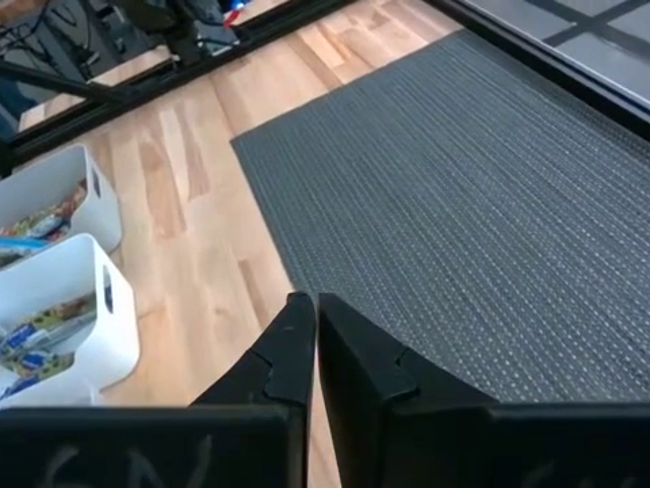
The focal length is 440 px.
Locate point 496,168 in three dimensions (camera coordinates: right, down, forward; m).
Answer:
(0.171, -0.076, 0.463)

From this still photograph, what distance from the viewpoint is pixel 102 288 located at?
0.392 metres

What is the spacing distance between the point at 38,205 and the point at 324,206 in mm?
386

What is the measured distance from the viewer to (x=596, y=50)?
1.810 m

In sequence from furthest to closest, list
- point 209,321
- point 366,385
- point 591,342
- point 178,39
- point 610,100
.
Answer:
point 178,39, point 610,100, point 209,321, point 591,342, point 366,385

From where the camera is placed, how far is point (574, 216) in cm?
41.1

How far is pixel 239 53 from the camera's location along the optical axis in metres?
0.725

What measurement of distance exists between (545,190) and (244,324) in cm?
31.0

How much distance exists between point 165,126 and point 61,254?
0.302 m

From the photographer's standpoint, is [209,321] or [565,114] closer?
[209,321]

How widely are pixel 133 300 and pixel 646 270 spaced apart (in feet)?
1.544

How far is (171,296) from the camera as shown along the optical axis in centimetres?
46.0

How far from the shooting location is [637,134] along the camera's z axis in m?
0.447

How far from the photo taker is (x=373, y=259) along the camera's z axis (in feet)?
1.412

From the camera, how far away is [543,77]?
1.722ft

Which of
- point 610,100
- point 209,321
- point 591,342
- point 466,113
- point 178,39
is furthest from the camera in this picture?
point 178,39

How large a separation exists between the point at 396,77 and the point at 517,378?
1.337 feet

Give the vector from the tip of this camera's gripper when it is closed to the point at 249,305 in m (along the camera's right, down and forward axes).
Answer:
(-0.074, 0.043, 0.321)

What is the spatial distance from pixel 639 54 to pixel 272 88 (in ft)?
5.639

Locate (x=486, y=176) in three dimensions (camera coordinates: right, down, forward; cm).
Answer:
(16.1, -6.8, 46.0)

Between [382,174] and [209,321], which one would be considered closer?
[209,321]

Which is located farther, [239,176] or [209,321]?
[239,176]

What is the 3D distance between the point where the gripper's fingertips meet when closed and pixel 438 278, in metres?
0.311

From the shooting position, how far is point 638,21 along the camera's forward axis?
6.106ft

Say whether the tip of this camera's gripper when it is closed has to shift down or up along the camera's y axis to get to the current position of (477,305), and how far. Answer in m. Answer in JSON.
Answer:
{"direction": "down", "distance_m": 0.034}

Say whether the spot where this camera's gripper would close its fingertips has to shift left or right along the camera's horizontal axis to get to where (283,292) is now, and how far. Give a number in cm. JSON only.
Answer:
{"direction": "left", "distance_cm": 4.0}

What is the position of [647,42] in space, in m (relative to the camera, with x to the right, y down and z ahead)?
(1.209, -0.758, 1.775)
